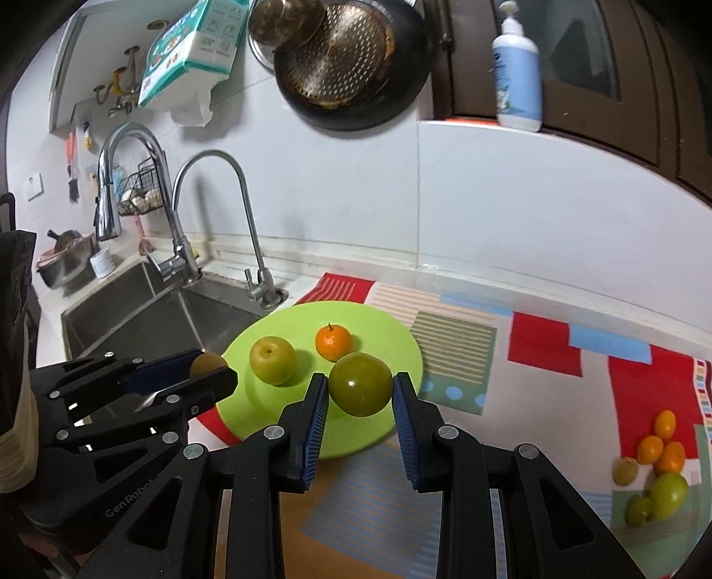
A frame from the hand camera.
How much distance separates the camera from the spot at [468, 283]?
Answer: ~0.355m.
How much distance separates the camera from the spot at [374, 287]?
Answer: ~0.404m.
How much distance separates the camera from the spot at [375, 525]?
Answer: ~0.154m.
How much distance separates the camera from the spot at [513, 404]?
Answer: ~0.232m.
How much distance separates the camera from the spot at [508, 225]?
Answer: ~0.300m.
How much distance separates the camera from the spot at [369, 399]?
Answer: ~0.108m.
